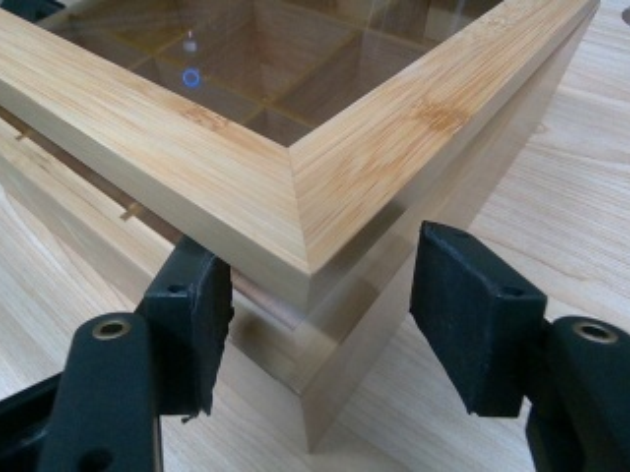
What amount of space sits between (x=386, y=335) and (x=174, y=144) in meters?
0.117

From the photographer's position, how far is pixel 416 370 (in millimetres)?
179

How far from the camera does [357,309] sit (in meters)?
0.101

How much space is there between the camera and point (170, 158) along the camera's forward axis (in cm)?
8.5

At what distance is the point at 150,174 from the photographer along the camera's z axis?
0.082 meters

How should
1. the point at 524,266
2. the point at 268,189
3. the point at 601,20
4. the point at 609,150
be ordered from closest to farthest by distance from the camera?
1. the point at 268,189
2. the point at 524,266
3. the point at 609,150
4. the point at 601,20

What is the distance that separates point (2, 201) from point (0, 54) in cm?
15.3

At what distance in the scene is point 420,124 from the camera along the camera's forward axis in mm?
96

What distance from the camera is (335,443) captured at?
163 mm

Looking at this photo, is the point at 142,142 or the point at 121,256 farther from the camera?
the point at 121,256

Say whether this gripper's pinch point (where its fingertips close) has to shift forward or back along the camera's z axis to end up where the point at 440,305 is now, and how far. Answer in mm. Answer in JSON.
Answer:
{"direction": "back", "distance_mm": 21}

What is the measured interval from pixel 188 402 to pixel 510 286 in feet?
0.194

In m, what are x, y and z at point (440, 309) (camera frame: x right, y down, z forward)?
(0.026, 0.015, 0.092)

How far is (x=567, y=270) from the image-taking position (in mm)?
207

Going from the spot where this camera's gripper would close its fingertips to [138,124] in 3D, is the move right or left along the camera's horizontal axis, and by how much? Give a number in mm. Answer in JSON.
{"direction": "left", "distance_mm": 39}

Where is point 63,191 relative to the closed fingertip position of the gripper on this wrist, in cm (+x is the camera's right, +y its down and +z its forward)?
(-8.6, -2.2, 2.8)

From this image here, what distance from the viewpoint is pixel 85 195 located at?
0.448 ft

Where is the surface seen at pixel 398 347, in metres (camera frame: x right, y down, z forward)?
(0.035, 0.047, 0.185)

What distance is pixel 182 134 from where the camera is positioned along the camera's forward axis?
90 millimetres

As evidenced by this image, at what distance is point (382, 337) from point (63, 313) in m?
0.149

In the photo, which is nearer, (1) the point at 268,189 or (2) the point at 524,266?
(1) the point at 268,189

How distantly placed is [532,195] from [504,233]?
0.032 metres

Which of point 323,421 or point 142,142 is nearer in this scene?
point 142,142

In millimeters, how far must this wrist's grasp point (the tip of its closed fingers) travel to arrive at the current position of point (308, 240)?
40

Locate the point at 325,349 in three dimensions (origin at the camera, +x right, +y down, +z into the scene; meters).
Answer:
(0.002, 0.024, 0.093)

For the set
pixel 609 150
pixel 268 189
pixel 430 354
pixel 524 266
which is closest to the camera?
pixel 268 189
